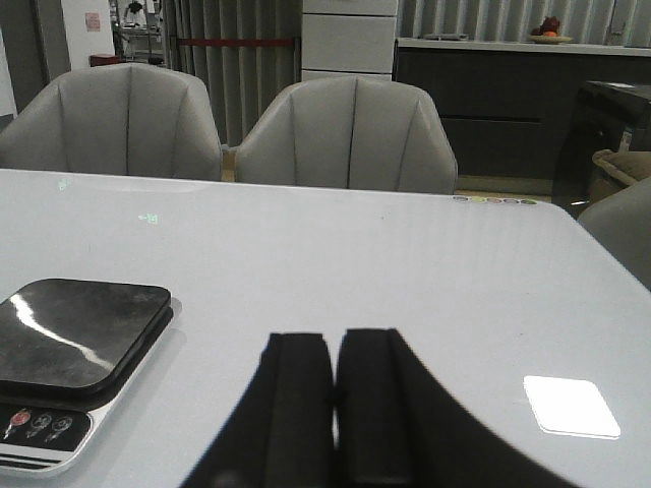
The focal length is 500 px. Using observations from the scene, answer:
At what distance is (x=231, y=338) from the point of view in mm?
454

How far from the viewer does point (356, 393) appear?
95 mm

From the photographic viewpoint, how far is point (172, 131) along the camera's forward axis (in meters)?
1.138

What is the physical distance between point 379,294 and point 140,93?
0.877 m

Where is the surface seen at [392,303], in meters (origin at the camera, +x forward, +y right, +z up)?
(0.522, 0.072, -0.074)

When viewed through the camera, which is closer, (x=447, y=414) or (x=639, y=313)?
(x=447, y=414)

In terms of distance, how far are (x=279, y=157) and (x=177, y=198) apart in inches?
14.18

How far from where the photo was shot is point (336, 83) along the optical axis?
3.785ft

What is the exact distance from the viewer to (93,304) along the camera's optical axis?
0.432m

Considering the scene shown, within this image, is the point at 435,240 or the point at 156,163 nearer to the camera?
the point at 435,240

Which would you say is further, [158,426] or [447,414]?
[158,426]

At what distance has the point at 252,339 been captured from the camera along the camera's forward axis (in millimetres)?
456

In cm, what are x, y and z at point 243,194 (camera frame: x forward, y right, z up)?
(83.4, -13.2, 6.2)

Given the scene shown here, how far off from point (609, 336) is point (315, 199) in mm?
466

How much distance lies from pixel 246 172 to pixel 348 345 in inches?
39.11

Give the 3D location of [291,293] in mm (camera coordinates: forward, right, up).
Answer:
(535, -33, -66)

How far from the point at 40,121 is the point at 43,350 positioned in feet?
2.958

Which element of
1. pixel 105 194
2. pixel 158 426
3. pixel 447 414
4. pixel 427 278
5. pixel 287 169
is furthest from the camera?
pixel 287 169

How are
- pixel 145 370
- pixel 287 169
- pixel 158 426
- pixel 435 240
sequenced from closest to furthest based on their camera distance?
pixel 158 426 → pixel 145 370 → pixel 435 240 → pixel 287 169

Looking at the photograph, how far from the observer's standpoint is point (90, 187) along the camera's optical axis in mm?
843

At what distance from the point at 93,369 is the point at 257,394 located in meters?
0.309

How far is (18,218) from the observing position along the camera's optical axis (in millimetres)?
710

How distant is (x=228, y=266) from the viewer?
0.589 m
